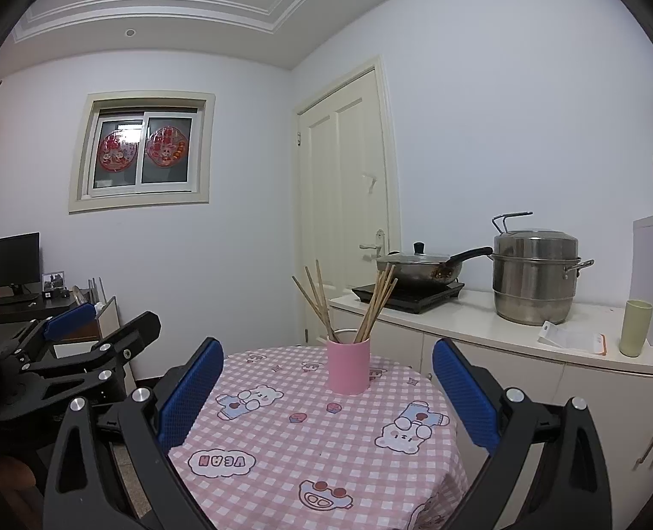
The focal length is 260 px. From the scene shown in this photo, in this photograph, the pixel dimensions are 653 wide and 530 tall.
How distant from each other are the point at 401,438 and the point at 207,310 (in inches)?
65.21

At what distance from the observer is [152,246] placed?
1441 mm

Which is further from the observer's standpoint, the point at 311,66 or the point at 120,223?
the point at 311,66

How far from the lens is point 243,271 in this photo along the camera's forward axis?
6.012 feet

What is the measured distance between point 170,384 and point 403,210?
126.6 centimetres

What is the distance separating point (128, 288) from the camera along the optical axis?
53.01 inches

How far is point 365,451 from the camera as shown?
0.975 feet

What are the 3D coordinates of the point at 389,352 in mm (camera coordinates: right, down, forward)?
(183, 257, 729)

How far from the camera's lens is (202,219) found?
163.5 centimetres

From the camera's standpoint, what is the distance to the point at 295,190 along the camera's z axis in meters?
1.998

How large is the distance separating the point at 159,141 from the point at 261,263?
1210 millimetres

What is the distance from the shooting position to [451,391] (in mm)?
96

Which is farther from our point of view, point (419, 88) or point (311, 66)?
point (311, 66)

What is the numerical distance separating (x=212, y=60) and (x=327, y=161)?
132.8 cm

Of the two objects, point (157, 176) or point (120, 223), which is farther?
point (157, 176)

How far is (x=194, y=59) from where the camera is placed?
55.06 inches

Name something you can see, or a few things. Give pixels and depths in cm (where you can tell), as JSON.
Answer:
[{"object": "green cup", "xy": [635, 328]}, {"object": "steel steamer pot", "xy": [536, 276], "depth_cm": 50.4}, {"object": "lidded pan", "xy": [419, 264], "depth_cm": 77.8}]

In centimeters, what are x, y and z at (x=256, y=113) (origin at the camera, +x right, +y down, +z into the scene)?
(-55.3, -119.1, 178.4)
